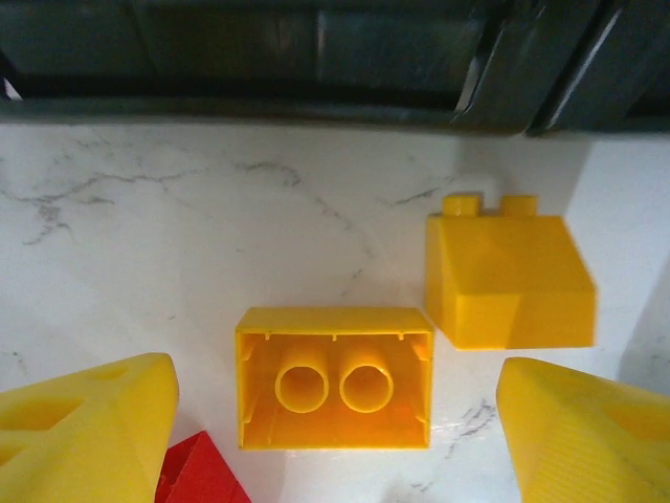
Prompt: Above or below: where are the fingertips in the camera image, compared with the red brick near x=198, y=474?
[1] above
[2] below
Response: [1] above

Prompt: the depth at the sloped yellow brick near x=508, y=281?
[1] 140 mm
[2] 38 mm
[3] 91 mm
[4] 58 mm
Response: [3] 91 mm

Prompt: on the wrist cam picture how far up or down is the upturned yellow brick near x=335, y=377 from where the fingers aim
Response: down by 8 mm

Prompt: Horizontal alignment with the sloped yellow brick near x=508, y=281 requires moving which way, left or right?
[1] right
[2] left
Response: [1] right

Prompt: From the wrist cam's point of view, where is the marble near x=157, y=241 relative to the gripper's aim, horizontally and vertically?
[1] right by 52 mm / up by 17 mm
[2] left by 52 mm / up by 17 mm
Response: [2] left by 52 mm / up by 17 mm

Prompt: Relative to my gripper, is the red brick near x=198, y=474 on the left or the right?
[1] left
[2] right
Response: [1] left

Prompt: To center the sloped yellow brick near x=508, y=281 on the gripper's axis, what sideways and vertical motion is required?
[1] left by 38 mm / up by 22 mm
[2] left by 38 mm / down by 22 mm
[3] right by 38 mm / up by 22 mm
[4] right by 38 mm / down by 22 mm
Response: [3] right by 38 mm / up by 22 mm

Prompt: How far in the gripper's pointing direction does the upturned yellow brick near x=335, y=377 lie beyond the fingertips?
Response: 7 mm

